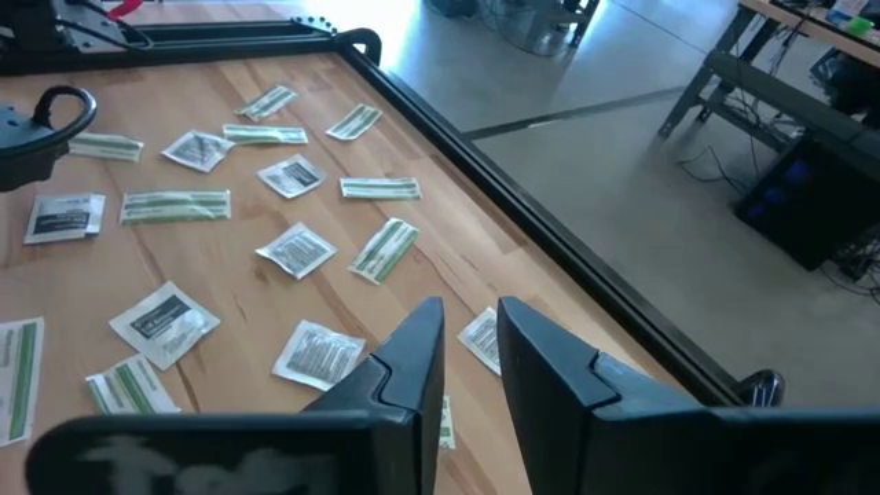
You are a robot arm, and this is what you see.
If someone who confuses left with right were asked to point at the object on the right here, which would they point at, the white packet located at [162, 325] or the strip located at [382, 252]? the white packet
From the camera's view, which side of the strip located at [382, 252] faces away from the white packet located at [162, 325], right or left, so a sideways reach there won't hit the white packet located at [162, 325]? right
